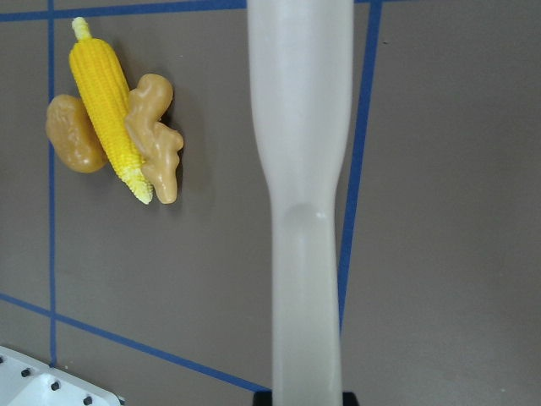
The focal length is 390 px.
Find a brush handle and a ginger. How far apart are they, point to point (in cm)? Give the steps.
Brush handle: at (301, 38), depth ~ 13.1 cm
Ginger: at (158, 143), depth ~ 39.5 cm
Gap across the image ~ 12.4 cm
Depth gap = 39.5 - 13.1 = 26.4 cm
Distance = sqrt(gap across the image**2 + depth gap**2) = sqrt(12.4**2 + 26.4**2) = 29.2 cm
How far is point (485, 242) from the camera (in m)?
0.320
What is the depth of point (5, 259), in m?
0.572
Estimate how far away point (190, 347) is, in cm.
45.4
